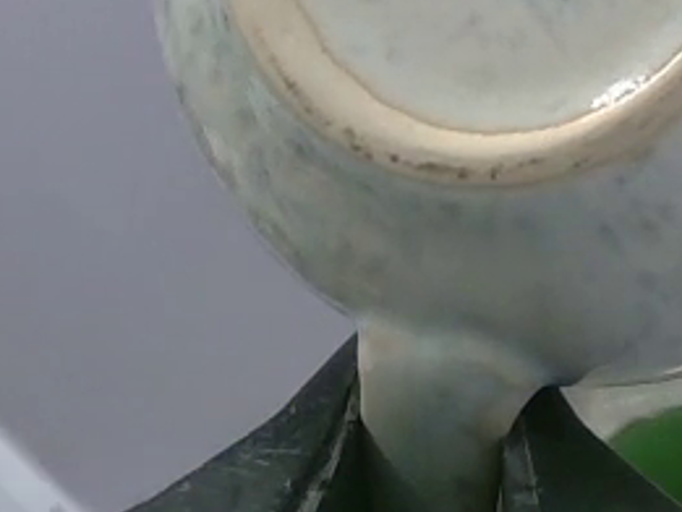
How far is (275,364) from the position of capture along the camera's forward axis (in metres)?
0.85

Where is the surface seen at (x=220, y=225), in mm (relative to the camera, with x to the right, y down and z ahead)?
(-88, -23, 798)

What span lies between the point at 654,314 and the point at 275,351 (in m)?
0.77

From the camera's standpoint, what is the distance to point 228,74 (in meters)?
0.09

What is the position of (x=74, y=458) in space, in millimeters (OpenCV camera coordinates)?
(-208, 160, 855)

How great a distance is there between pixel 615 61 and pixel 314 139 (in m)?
0.02

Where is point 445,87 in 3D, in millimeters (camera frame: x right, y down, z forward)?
(8, -13, 79)

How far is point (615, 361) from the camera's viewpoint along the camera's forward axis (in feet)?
0.29

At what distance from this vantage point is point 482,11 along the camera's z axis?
3.08 inches

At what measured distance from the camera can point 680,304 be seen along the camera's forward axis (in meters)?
0.08

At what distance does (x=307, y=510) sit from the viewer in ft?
0.28

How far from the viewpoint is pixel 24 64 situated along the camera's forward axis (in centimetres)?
72.5

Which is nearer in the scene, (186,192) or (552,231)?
(552,231)

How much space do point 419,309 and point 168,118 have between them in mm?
688

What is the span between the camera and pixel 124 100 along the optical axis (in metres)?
0.75

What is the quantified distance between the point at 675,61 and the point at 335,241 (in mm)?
32

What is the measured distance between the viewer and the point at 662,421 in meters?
0.57

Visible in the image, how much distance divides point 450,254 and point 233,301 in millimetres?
747
